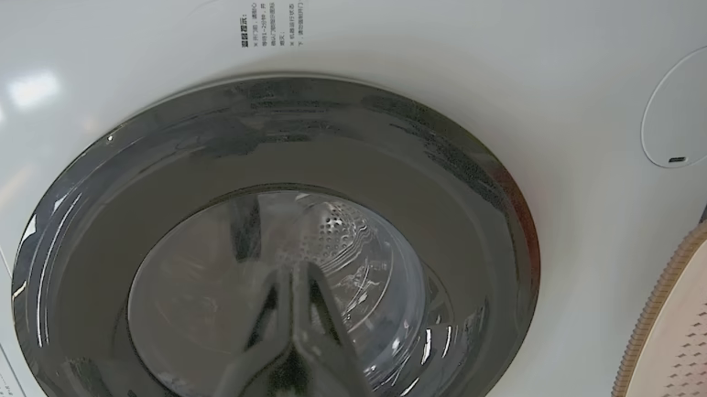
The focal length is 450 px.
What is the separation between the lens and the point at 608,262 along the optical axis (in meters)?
0.484

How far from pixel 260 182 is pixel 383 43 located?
0.127 metres

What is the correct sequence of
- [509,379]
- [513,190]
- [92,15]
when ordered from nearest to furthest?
[92,15] → [513,190] → [509,379]

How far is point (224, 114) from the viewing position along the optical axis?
0.928 feet

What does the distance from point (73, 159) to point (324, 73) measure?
7.42 inches

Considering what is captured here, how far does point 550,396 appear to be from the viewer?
568 millimetres

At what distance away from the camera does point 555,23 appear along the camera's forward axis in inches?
13.39

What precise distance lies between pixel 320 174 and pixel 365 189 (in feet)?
0.122

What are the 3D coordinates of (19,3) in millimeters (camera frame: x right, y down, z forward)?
(-204, -121, 244)

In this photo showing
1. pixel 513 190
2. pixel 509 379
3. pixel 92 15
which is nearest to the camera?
pixel 92 15

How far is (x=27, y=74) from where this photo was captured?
0.261 meters

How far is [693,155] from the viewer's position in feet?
1.456

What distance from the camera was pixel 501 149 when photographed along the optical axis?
0.383 metres

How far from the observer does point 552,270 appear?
1.543ft

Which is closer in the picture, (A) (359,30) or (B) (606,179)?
(A) (359,30)

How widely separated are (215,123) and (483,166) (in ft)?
0.667

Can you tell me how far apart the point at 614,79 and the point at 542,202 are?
0.375 ft

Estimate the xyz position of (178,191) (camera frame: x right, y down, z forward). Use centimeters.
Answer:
(-12.2, -0.5, 29.8)

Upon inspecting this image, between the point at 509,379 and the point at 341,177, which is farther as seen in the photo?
the point at 509,379

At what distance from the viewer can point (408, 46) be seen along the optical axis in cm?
31.5

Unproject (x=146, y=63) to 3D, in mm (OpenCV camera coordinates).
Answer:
(-135, -89, 276)

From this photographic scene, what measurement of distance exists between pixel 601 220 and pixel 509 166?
131 mm

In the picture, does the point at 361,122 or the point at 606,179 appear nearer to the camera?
the point at 361,122
